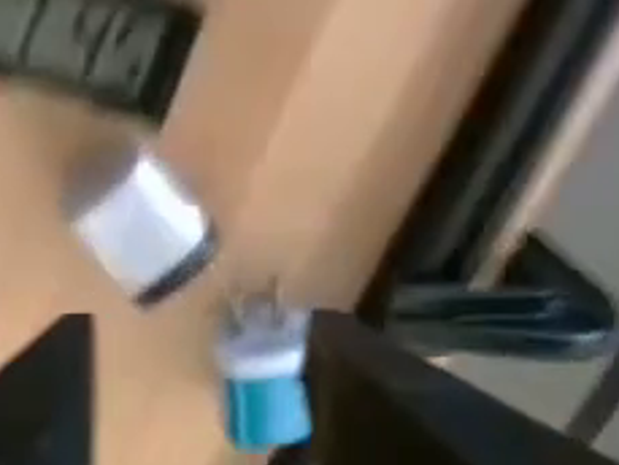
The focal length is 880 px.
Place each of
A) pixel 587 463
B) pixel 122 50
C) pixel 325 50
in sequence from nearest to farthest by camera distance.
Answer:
pixel 587 463 < pixel 122 50 < pixel 325 50

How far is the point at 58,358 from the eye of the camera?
8.8cm

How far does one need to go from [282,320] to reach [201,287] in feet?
0.093

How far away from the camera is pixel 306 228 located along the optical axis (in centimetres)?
29.1

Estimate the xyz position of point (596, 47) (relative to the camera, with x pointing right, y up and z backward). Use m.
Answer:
(0.087, 0.058, -0.296)

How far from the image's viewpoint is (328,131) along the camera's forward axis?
0.278 metres

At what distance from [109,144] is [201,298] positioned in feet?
0.207

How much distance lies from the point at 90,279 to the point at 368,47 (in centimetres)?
11.0

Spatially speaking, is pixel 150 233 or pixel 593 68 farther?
pixel 593 68

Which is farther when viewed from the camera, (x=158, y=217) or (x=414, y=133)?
(x=414, y=133)

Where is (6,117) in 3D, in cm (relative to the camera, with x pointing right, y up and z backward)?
(-8.5, 3.2, -23.7)

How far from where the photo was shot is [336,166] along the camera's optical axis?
11.21 inches

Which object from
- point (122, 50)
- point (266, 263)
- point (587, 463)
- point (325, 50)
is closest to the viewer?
point (587, 463)

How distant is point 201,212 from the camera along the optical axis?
25.6 cm

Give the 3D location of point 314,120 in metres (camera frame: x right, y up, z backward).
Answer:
(0.001, 0.034, -0.275)

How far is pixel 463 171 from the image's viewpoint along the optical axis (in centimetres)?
29.1

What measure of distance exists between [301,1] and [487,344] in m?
0.123

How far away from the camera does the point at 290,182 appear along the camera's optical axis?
281 mm

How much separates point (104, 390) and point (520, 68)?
0.166m

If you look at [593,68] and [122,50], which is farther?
[593,68]

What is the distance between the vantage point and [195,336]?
11.55 inches

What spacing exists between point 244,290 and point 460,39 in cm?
10.3

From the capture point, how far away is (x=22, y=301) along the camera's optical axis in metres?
0.263
